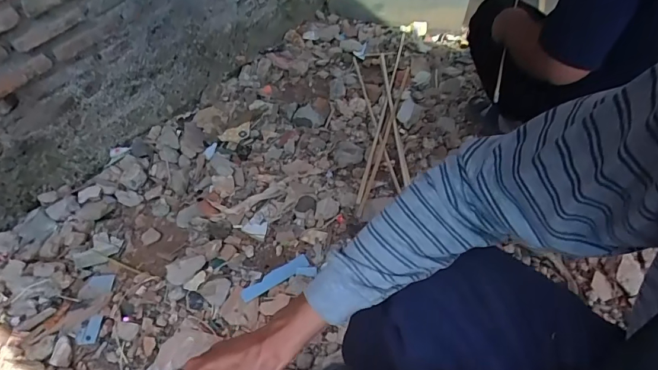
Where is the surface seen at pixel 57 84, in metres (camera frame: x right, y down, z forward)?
(-0.904, -0.335, 1.386)

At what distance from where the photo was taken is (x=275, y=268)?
3.773 feet

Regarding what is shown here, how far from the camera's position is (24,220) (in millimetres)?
1364

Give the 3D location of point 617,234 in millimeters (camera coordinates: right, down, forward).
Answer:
(234, 40, 337)

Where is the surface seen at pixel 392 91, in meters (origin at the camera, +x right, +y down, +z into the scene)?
(0.269, -0.394, 1.754)

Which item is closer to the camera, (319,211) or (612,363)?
(612,363)

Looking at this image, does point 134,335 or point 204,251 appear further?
point 204,251

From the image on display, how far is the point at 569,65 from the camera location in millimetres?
835

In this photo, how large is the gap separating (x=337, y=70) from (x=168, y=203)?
3.221 ft

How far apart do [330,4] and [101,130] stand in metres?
1.504

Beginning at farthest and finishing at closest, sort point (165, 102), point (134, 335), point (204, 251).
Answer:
point (165, 102), point (204, 251), point (134, 335)

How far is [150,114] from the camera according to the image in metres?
1.676

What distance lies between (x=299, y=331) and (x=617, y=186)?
309 millimetres

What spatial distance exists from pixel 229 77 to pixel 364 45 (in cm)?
68.2

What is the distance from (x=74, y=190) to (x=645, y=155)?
5.304ft

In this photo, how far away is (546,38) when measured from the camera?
835 mm

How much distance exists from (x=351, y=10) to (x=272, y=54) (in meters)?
0.651

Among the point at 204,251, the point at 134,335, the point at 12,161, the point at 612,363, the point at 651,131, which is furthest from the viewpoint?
the point at 12,161

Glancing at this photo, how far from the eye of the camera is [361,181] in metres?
1.393

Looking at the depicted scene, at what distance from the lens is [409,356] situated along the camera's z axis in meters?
0.536

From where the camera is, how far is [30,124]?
135.0 centimetres

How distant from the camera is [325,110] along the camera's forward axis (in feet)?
5.377
